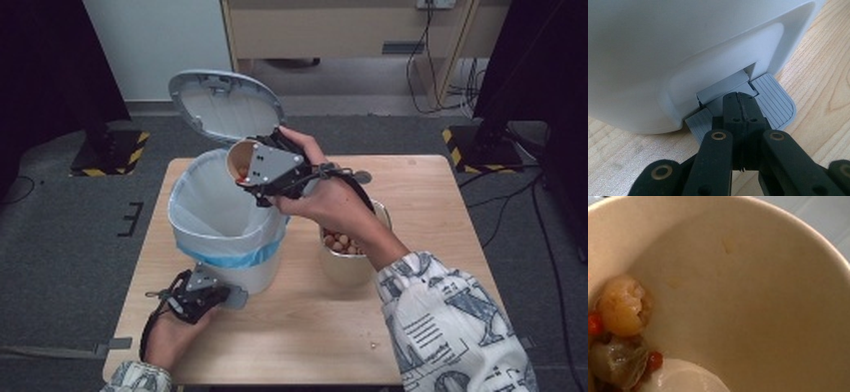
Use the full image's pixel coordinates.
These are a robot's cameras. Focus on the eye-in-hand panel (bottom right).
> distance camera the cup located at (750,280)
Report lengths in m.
Around 0.111 metres.
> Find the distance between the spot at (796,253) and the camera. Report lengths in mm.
95 millimetres.
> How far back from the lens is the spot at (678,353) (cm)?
Its depth is about 14.8 centimetres.
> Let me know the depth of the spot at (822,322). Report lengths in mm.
Depth: 91 millimetres.
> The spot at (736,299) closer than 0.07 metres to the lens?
No
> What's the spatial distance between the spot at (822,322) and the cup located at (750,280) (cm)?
About 2.8 centimetres.
